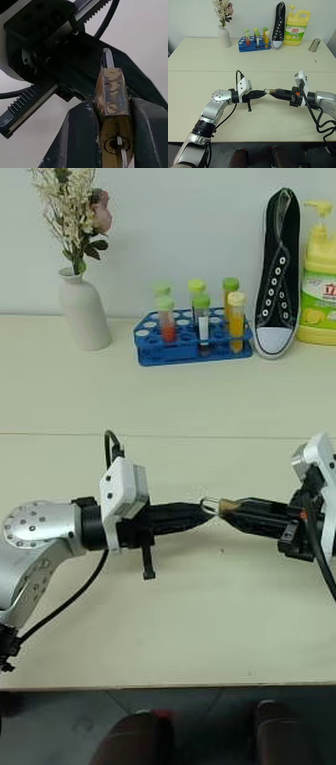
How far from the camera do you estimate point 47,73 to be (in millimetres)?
181

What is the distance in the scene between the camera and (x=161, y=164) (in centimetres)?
6.6

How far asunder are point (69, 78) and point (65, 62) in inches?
0.41

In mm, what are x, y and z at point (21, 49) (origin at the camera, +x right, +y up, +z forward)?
(-36, 20, 176)

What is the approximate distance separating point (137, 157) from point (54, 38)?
0.112m

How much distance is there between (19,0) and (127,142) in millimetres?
106

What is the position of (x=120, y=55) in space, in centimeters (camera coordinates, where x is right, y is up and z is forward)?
(2.0, 1.6, 17.2)

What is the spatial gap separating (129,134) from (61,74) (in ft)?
0.296

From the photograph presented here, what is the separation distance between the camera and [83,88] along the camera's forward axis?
16.1 centimetres

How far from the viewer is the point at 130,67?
16.5cm

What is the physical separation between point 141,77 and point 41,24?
6.3 cm

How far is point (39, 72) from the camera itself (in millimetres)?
184

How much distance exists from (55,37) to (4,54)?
0.107 ft

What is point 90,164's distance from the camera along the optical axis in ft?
0.217

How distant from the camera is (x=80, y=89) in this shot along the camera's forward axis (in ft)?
0.533

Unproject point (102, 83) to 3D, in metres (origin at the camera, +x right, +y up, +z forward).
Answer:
(0.006, 0.000, 0.101)

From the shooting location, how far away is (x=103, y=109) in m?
0.091

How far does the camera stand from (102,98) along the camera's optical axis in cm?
9.5
